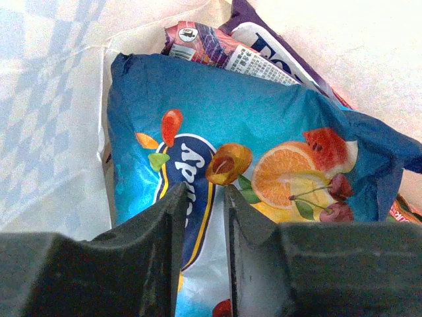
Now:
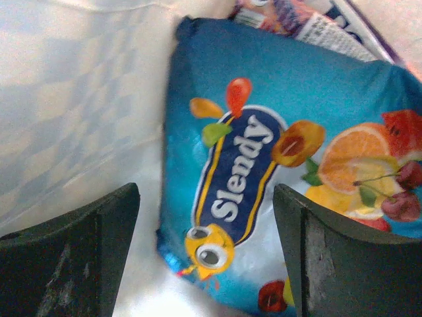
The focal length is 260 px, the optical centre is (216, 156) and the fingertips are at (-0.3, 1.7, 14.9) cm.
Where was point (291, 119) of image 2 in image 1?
[219, 143]
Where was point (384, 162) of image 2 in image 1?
[313, 176]
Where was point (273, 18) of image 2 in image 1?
[202, 52]
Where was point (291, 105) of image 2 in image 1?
[218, 130]
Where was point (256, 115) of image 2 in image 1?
[186, 143]
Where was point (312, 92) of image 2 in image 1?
[237, 117]
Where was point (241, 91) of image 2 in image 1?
[173, 122]
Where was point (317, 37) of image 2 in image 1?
[243, 67]
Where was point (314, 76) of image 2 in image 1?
[239, 102]
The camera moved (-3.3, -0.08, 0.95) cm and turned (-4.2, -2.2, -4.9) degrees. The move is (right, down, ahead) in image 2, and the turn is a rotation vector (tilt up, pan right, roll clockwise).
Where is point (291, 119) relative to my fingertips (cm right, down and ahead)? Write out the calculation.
Same point in image 1: (219, 143)
Lens distortion: small
With the camera's turn undone = (219, 143) rotated by (4.2, 2.2, 4.9) degrees = (231, 125)
Parallax in x = 231 - 291 = -60 px
Pixels from centre = 231 - 216 = 15 px
Depth = (focal length × move right - pixels from centre × move ahead) / parallax = (260 × (-3.3) - 15 × 0.95) / (-60) = (-858 - 14.25) / (-60) = -872.25 / (-60) = 14.5 cm
Right of the camera = (x - centre x) × depth / focal length = (291 - 216) × 14.5 / 260 = 4.2 cm
Down from the camera = (y - centre y) × depth / focal length = (119 - 156) × 14.5 / 260 = -2.1 cm
From the fingertips = (right, down, depth) - fingertips = (4.2, -2.1, 14.5) - (-0.3, 1.7, 14.9) = (4.5, -3.8, -0.4) cm
Is that point where the fingertips would close? no
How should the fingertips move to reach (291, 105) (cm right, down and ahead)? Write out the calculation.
Same point in image 1: (218, 130)
Lens distortion: small
With the camera's turn undone = (218, 130) rotated by (4.2, 2.2, 4.9) degrees = (231, 111)
Parallax in x = 231 - 291 = -60 px
Pixels from centre = 231 - 216 = 15 px
Depth = (focal length × move right - pixels from centre × move ahead) / parallax = (260 × (-3.3) - 15 × 0.95) / (-60) = (-858 - 14.25) / (-60) = -872.25 / (-60) = 14.5 cm
Right of the camera = (x - centre x) × depth / focal length = (291 - 216) × 14.5 / 260 = 4.2 cm
Down from the camera = (y - centre y) × depth / focal length = (105 - 156) × 14.5 / 260 = -2.8 cm
From the fingertips = (right, down, depth) - fingertips = (4.2, -2.8, 14.5) - (-0.3, 1.7, 14.9) = (4.5, -4.5, -0.4) cm
Is that point where the fingertips would close? no
